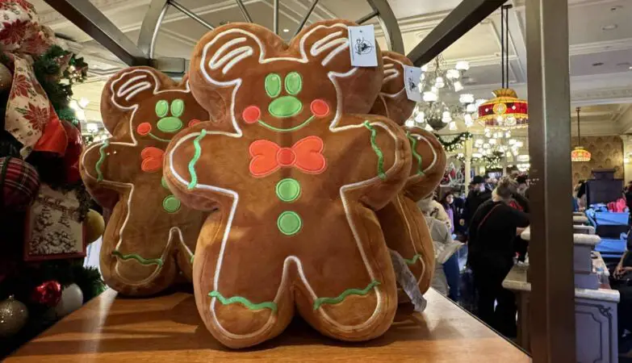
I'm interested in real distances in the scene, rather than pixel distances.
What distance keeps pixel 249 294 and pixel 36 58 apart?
2.24ft

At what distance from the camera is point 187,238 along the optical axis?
0.76 meters

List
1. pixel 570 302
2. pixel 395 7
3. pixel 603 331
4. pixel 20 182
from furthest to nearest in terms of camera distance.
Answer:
pixel 395 7 > pixel 603 331 > pixel 20 182 > pixel 570 302

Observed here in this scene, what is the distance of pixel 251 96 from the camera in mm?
604

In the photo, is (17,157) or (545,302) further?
(17,157)

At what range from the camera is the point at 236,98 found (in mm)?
604

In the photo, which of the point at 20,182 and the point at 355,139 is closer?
the point at 355,139

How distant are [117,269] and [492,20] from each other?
156 inches

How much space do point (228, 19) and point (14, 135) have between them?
3.48 metres

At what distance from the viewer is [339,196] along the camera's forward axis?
557 mm

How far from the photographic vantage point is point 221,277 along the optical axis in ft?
1.74

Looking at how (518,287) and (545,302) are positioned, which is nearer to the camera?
(545,302)

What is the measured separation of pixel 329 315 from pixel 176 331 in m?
0.22

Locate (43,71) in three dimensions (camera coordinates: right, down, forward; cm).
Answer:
(-53, -21, 86)

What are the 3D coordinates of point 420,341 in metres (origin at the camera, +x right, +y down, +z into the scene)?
(0.13, 0.21, 0.57)

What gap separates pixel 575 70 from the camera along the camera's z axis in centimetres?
558

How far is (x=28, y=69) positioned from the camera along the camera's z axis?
2.66 feet

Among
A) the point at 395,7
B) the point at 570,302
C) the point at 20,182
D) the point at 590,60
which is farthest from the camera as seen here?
the point at 590,60

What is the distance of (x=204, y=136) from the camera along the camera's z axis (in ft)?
1.87

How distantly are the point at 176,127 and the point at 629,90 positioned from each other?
279 inches

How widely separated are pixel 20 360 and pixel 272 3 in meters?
3.39

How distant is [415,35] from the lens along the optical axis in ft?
14.1

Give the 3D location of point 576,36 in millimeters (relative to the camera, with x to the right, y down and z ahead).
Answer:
(2565, -1426, 4348)
